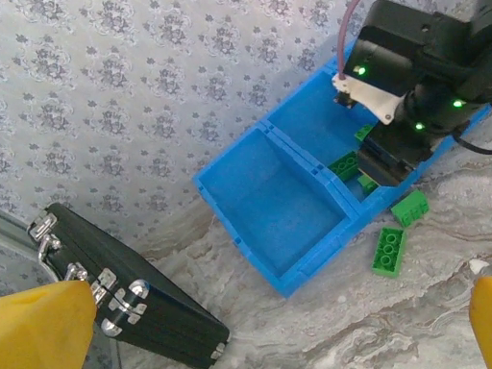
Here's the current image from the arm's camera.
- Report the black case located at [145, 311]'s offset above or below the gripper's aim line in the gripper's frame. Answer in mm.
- Down 260 mm
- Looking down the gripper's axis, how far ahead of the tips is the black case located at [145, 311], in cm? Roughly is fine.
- 23 cm
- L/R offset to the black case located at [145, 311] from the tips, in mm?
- Left 147 mm
